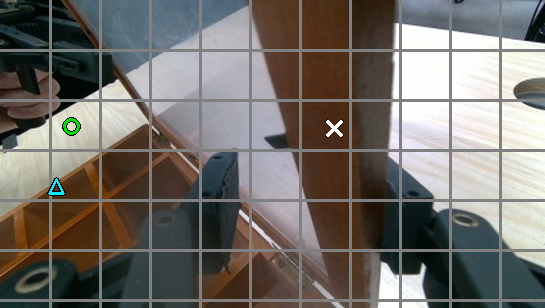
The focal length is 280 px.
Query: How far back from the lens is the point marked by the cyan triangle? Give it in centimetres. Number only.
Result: 25.2
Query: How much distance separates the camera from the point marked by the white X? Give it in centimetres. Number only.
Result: 4.8
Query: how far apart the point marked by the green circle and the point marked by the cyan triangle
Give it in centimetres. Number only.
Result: 23.6
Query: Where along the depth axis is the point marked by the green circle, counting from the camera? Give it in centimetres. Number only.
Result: 44.0
